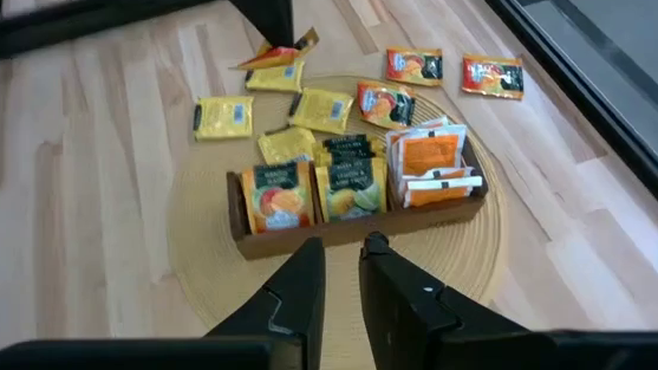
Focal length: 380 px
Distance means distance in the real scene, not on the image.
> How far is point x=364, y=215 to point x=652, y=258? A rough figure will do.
Best guess: 29 cm.
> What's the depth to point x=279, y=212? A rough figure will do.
Depth: 37 cm.
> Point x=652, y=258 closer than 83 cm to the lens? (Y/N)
Y
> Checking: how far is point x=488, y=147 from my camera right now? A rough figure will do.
Somewhere near 46 cm.
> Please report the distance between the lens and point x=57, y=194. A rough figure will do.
I'd say 45 cm.
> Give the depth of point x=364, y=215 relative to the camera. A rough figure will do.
37 cm, roughly.
